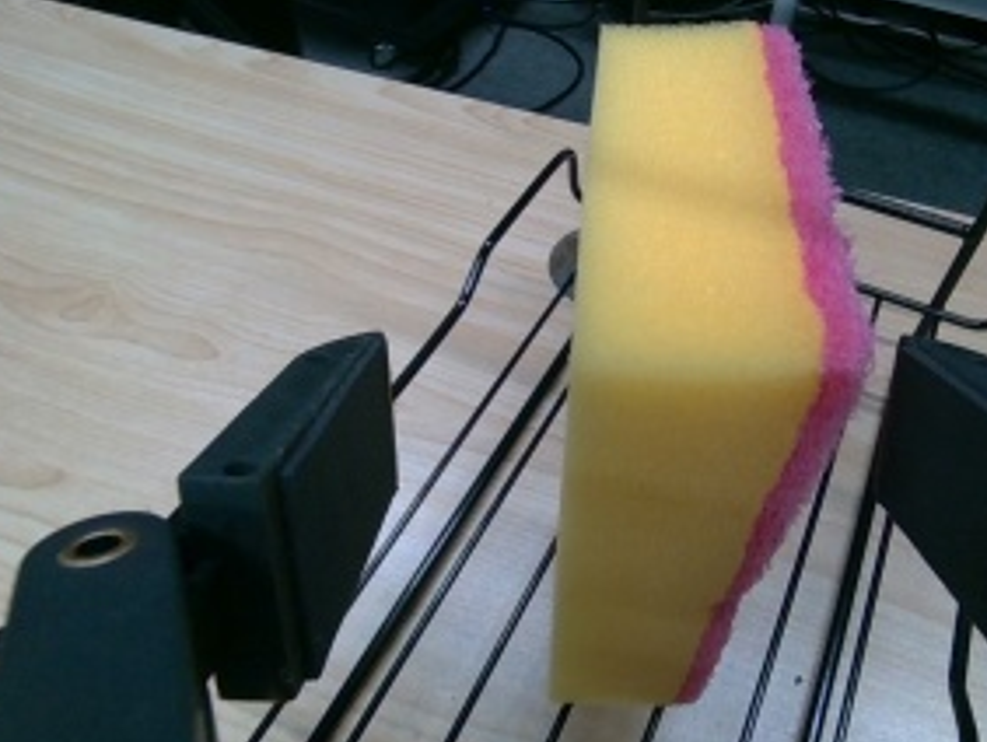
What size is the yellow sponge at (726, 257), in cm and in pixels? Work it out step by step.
True size ≈ 11.6 cm
Edge pixels: (697, 693), (742, 22)
Size in the image = √((742 − 697)² + (693 − 22)²) = 673 px
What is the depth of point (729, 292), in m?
0.080
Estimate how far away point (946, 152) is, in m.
1.477
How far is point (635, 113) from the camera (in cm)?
10.3
